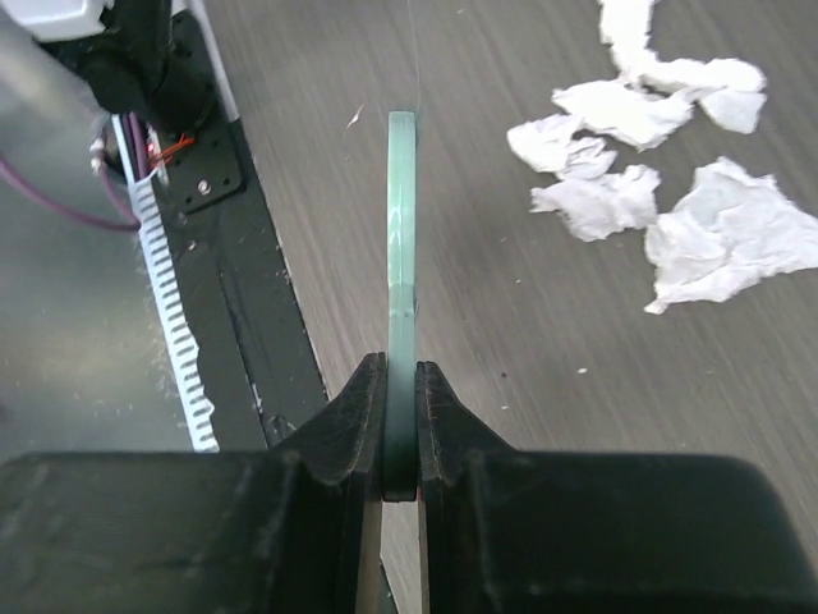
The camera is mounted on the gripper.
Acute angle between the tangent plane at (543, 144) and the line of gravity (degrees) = 79
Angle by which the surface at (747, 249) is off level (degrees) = 12
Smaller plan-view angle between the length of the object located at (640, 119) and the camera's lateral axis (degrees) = 25
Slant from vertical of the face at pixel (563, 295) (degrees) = 90
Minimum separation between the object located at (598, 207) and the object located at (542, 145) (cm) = 1
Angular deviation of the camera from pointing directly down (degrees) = 15
